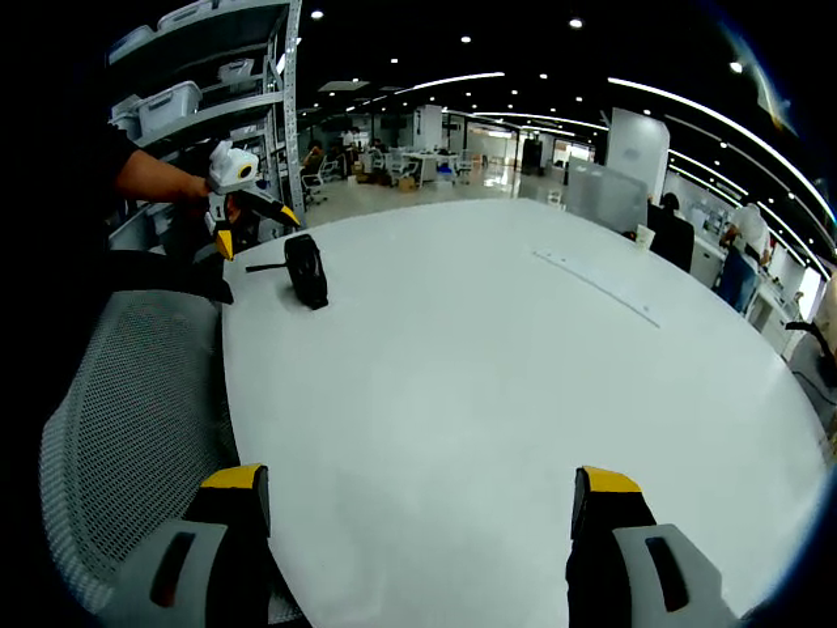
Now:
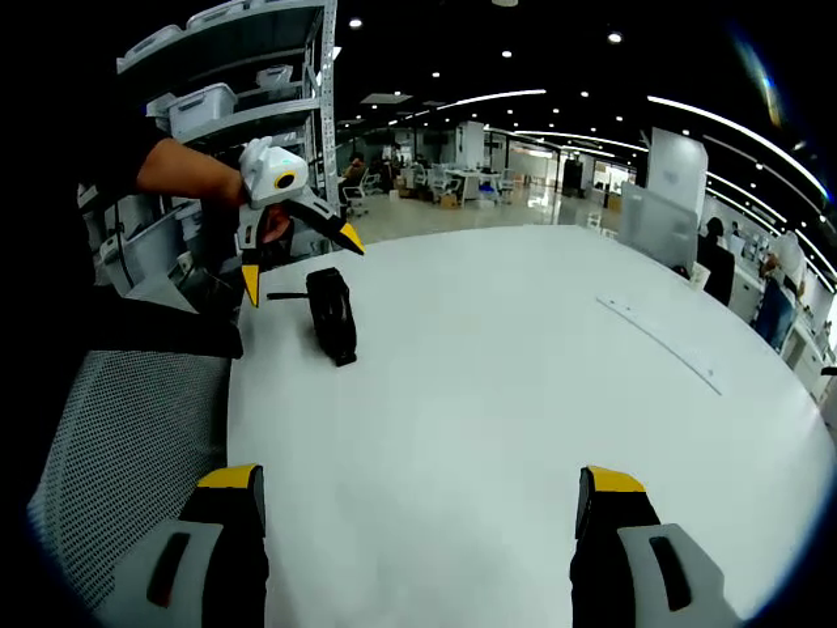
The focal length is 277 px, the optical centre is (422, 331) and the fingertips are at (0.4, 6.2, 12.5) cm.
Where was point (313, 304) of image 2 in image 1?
[290, 263]
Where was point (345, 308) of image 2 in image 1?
[318, 265]
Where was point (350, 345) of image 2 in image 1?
[323, 295]
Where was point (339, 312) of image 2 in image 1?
[313, 267]
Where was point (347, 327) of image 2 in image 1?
[319, 281]
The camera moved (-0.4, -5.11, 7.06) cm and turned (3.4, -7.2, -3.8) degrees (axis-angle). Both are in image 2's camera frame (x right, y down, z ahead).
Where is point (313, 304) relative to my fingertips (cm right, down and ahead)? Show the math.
Match in image 1: (290, 263)
Lens distortion: too large to triangulate
Estimated depth ≈ 30.6 cm
Right of the camera ≈ -12.8 cm
Down from the camera ≈ -3.2 cm
Offset = (right, down, depth) - fingertips = (-12.8, -3.2, 30.6) - (0.4, 6.2, 12.5) = (-13.2, -9.4, 18.1) cm
Between the fingers? no
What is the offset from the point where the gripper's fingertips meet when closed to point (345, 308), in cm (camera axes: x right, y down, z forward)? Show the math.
Match in image 1: (318, 265)
Lens distortion: too large to triangulate
Estimated depth ≈ 30.1 cm
Right of the camera ≈ -8.6 cm
Down from the camera ≈ -2.6 cm
Offset = (right, down, depth) - fingertips = (-8.6, -2.6, 30.1) - (0.4, 6.2, 12.5) = (-9.0, -8.8, 17.6) cm
Between the fingers? no
